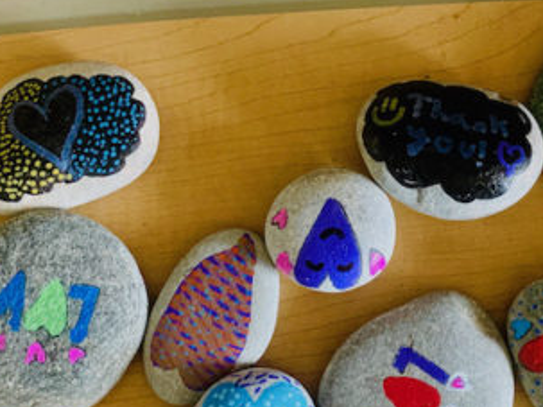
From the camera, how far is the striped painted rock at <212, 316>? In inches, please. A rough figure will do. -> That's 13 in.
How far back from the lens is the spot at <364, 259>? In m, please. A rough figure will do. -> It's 0.33 m away.
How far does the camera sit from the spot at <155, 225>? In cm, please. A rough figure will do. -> 34 cm or so.
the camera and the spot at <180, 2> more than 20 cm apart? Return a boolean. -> true
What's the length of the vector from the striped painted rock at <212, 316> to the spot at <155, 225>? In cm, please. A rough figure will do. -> Just about 3 cm.
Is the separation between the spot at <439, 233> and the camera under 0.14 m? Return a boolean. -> false
